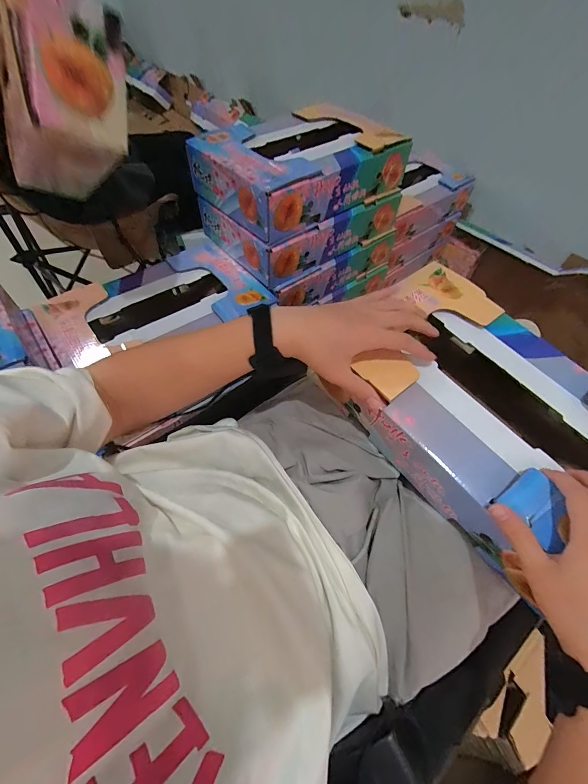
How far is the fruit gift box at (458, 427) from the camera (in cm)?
43.7
